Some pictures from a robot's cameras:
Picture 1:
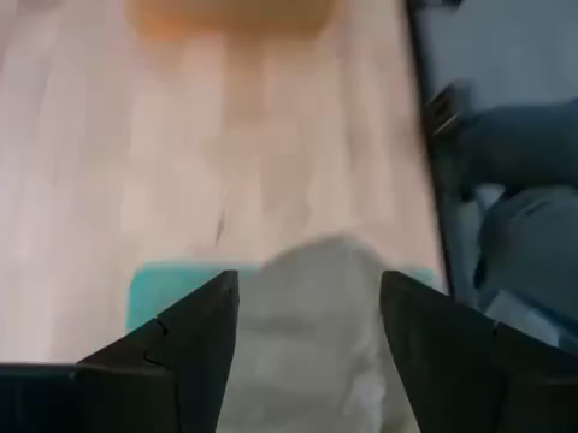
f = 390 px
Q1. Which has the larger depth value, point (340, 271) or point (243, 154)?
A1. I'd go with point (243, 154).

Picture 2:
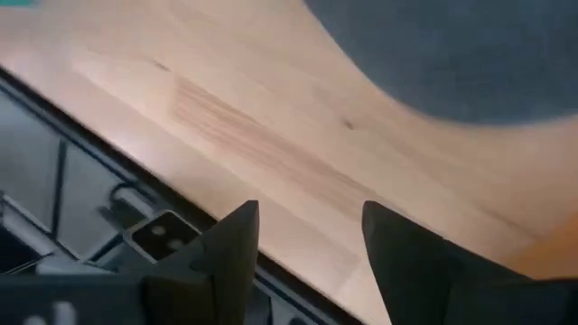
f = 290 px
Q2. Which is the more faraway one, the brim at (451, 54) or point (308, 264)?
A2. Point (308, 264) is deeper.

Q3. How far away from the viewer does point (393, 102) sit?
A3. I'd say 16.7 centimeters.

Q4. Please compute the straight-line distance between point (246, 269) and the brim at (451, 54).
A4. About 14.6 centimeters apart.

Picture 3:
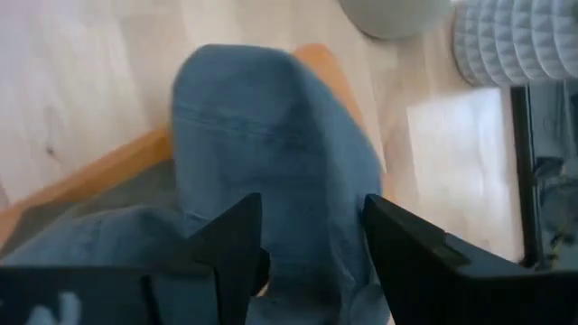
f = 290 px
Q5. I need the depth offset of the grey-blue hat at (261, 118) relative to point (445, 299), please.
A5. My estimate is 6.9 centimeters.

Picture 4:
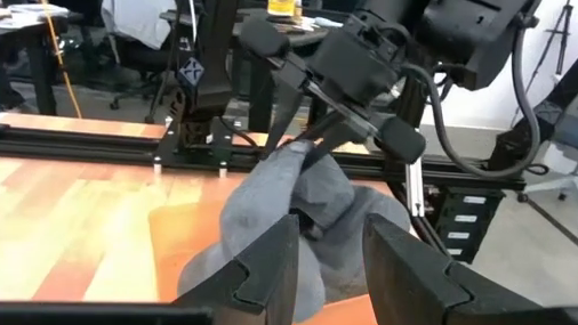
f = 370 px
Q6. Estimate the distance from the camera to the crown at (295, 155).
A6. 31.0 centimeters or so.

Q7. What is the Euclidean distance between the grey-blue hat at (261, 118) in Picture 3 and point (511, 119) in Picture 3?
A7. Around 51.4 centimeters, point to point.

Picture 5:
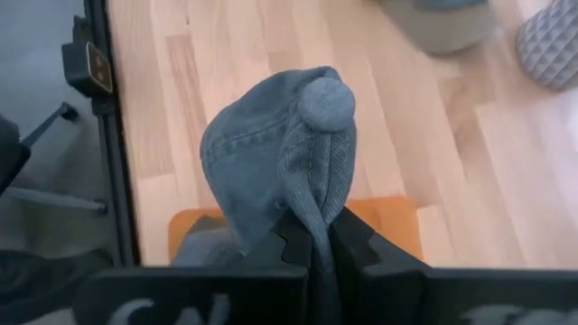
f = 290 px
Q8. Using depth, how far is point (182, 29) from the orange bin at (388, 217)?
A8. Roughly 37.0 centimeters.

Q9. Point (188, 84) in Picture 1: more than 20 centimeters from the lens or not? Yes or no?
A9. Yes

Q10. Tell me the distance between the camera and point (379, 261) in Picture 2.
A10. I'd say 8.9 centimeters.

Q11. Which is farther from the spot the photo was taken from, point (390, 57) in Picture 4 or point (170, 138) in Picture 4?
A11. Point (170, 138) in Picture 4.

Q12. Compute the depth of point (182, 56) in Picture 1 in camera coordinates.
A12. Its depth is about 42.7 centimeters.

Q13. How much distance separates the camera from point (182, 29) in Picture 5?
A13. Maybe 38.7 centimeters.

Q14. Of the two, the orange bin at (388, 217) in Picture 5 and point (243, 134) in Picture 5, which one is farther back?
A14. The orange bin at (388, 217) in Picture 5 is deeper.

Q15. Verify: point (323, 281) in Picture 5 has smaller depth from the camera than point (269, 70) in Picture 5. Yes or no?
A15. Yes

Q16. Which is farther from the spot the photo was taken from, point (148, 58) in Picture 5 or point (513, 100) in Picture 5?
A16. Point (513, 100) in Picture 5.

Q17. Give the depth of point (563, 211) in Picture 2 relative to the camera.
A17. The depth is 15.0 centimeters.

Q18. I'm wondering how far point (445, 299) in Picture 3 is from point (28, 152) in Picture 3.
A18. Roughly 25.0 centimeters in a straight line.

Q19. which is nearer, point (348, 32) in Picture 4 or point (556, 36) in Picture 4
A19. Closer: point (348, 32) in Picture 4

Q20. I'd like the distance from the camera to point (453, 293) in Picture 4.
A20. Approximately 6.0 centimeters.

